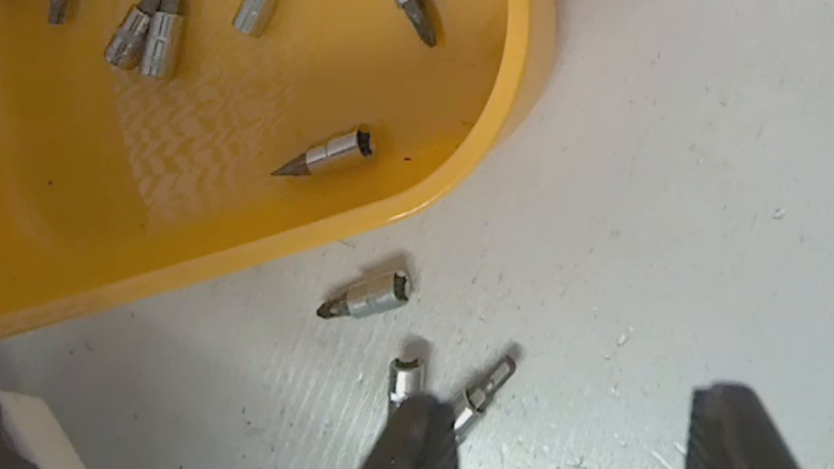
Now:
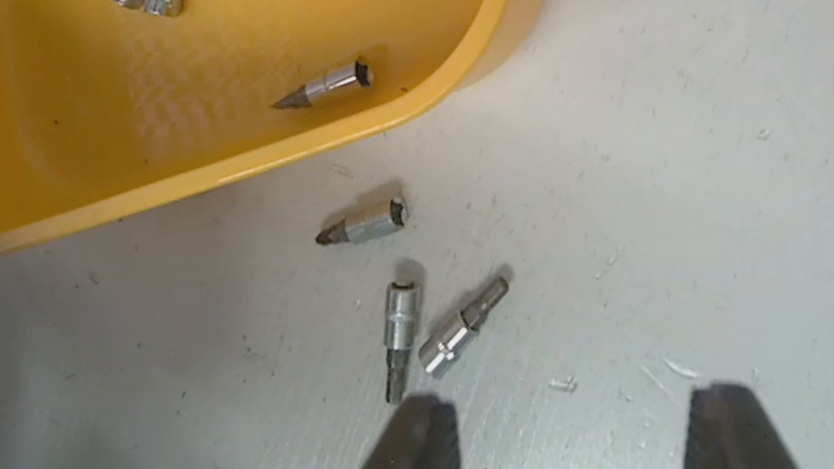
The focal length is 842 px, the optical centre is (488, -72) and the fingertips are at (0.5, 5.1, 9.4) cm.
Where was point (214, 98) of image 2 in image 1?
[211, 163]
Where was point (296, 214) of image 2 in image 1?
[297, 285]
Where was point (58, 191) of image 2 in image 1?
[52, 258]
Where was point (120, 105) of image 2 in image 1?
[116, 168]
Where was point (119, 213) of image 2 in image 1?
[122, 296]
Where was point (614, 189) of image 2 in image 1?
[625, 266]
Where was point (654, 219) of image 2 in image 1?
[666, 299]
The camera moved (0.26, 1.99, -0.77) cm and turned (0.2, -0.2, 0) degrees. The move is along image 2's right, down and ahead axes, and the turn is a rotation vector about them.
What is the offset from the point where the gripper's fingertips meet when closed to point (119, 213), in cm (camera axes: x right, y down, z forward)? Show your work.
Same point in image 1: (122, 296)
Lens distortion: small
Corrected for the turn = (122, 296) rotated by (-0.2, 0.2, 0) degrees = (125, 299)
Shift in y = 299 - 213 = 86 px
Pixels from centre = 299 - (-72) = 371 px
Depth = (focal length * move down - pixels from centre * move ahead) / shift = (842 * 1.99 - 371 * (-0.77)) / 86 = (1675.58 - (-285.67)) / 86 = 1961.25 / 86 = 22.8 cm
Right of the camera ≈ -10.1 cm
Down from the camera ≈ 7.3 cm
From the fingertips = (right, down, depth) - fingertips = (-10.1, 7.3, 22.8) - (0.5, 5.1, 9.4) = (-10.6, 2.2, 13.4) cm
Is that point where the fingertips would close? no
